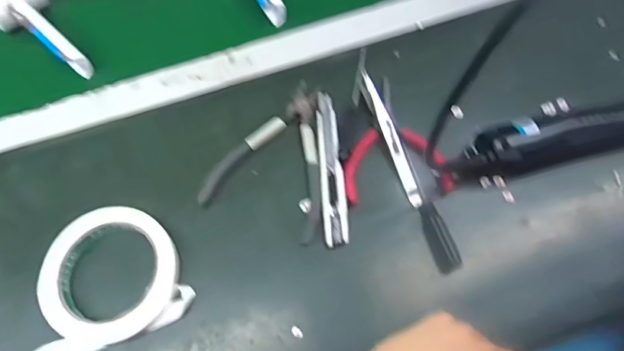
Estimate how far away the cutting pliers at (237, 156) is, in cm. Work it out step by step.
Edges: (303, 82), (303, 242)
Real size across the view ≈ 14.3 cm
Size in the image = 242 - 82 = 160 px
Focal length ≈ 440 px
Distance from the camera = focal length · real size / size in the image = 440 · 14.3 / 160 = 39.3 cm
